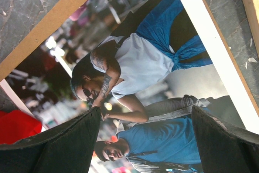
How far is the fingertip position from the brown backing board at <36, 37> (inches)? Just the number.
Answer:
6.7
